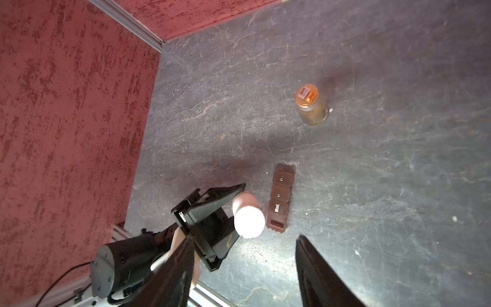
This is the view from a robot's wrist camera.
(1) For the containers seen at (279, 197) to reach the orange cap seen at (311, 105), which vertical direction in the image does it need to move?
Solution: up
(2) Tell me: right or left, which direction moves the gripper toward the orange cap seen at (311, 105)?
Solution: right
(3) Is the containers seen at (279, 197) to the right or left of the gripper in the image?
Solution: right
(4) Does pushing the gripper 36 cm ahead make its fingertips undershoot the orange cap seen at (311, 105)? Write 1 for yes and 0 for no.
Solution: 0
